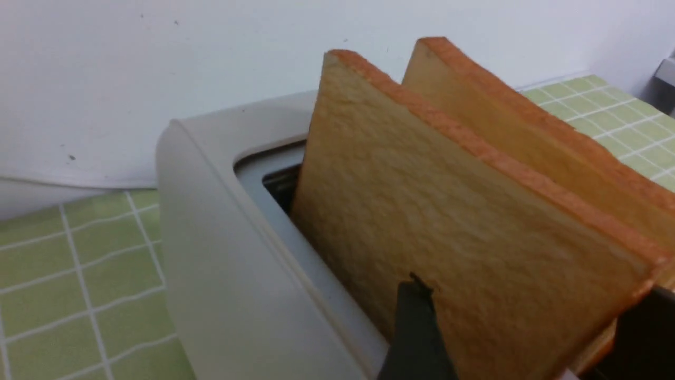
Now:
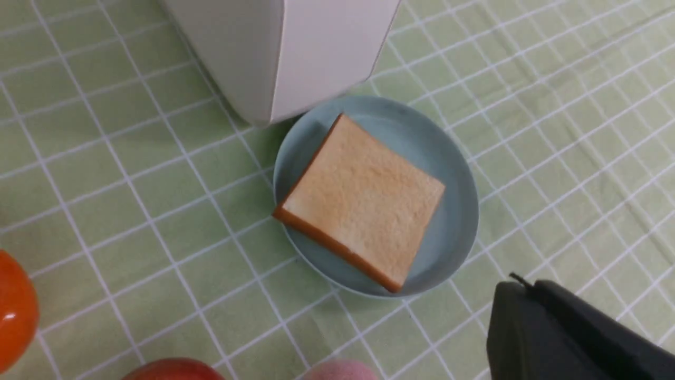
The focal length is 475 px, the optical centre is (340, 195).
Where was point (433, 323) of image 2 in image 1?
out of view
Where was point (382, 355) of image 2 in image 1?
out of view
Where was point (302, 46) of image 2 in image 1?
out of view
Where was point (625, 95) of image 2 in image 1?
out of view
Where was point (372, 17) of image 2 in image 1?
out of view
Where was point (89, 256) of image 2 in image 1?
out of view
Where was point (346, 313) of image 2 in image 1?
out of view
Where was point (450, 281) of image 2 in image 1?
out of view
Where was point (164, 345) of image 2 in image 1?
out of view
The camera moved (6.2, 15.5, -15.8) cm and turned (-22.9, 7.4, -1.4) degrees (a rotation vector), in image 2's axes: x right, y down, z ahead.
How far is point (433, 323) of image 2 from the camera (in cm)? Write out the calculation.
Same point in image 1: out of view, so can't triangulate
Estimated depth: about 41.5 cm
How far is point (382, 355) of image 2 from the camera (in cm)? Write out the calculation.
Same point in image 1: out of view, so can't triangulate
Estimated depth: about 39.1 cm
